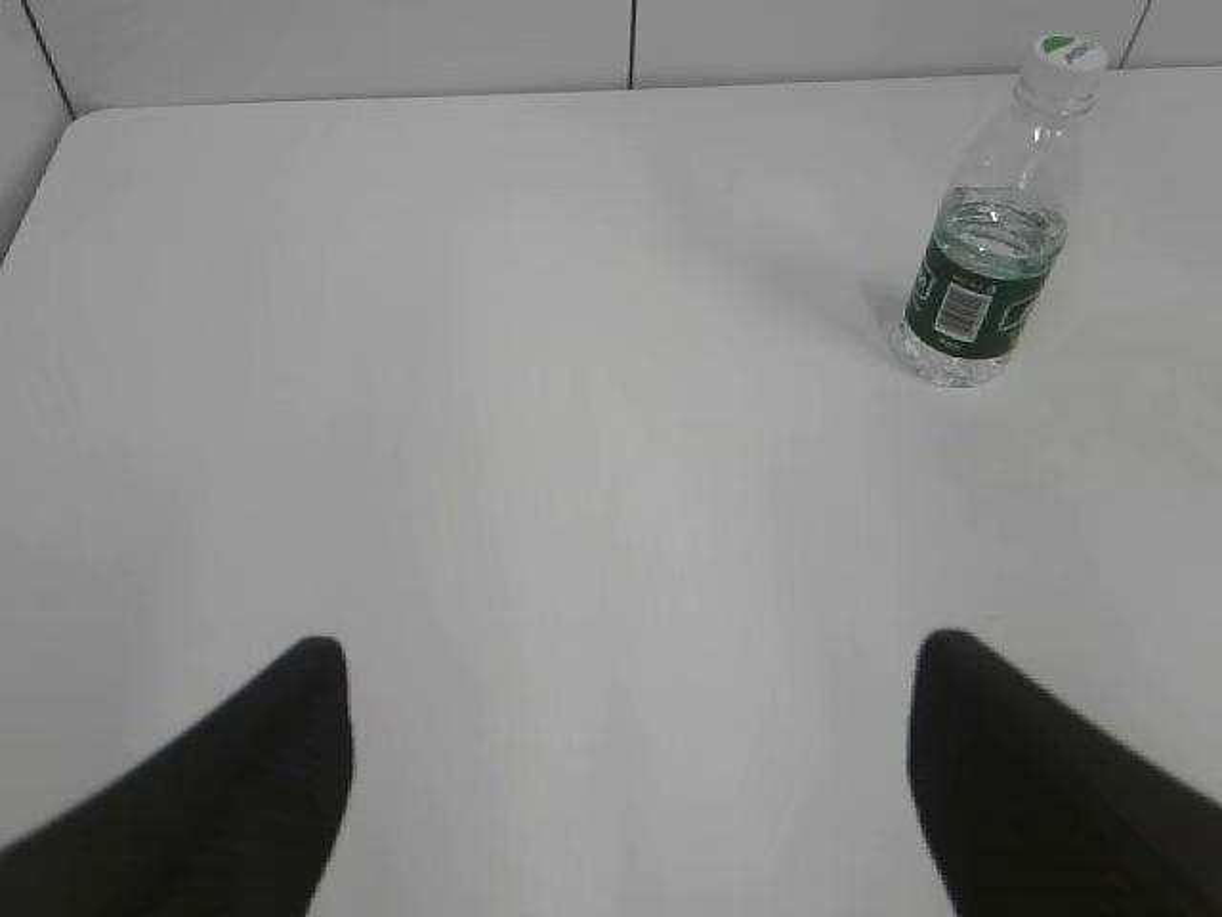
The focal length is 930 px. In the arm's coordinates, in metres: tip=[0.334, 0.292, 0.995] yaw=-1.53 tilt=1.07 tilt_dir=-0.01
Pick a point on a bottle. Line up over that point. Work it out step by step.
Bottle: at (984, 270)
Where the gripper would land: below the picture
Error right in the picture: about 0.186 m
Error up in the picture: about 0.300 m
Picture right, in the arm's axes = (cos(yaw), sin(yaw)) = (cos(-1.53), sin(-1.53)) = (0.041, -0.999)
Picture up, in the arm's axes = (-sin(yaw), cos(yaw)) = (0.999, 0.041)
Move = error right * picture right + error up * picture up = 0.186 * (0.041, -0.999) + 0.300 * (0.999, 0.041) = (0.307, -0.174) m
Goal = tip + move = (0.334, 0.292) + (0.307, -0.174) = (0.641, 0.118) m
Distance to move = sqrt(0.307^2 + (-0.174)^2) = 0.353 m
Lined up before the move (within 0.02 m)? 0.353 >= 0.02, so no
